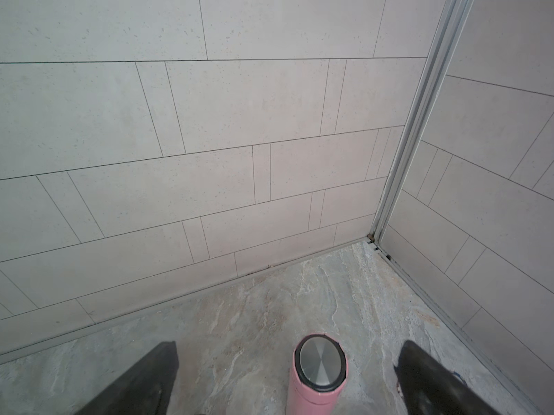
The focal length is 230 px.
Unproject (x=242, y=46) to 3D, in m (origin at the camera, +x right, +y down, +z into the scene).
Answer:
(-0.050, -0.223, 0.356)

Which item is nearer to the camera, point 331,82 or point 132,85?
point 132,85

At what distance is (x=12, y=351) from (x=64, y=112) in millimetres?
478

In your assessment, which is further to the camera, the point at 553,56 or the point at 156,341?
the point at 156,341

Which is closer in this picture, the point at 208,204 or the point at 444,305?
the point at 208,204

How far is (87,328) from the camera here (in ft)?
1.66

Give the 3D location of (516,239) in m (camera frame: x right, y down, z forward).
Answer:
(0.446, 0.056, 0.409)

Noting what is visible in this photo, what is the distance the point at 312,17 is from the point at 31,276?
2.068ft

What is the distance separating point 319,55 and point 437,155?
34.6cm

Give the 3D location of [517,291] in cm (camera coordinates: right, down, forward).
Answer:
(46.4, 15.1, 42.0)

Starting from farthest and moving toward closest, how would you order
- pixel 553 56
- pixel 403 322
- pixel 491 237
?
1. pixel 403 322
2. pixel 491 237
3. pixel 553 56

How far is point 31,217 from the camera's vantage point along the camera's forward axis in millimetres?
379

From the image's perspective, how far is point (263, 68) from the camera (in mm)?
382

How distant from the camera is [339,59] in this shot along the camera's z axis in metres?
0.42

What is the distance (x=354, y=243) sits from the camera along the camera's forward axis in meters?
0.70

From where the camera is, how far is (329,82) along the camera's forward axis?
432mm

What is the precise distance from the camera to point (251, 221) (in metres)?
0.54

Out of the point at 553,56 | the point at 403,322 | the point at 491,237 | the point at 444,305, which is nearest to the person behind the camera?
the point at 553,56

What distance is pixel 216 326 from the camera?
1.661 ft

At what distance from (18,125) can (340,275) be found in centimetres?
64.4

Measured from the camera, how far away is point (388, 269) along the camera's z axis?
24.66 inches

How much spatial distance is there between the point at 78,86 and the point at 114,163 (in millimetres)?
104

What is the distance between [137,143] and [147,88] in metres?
0.08
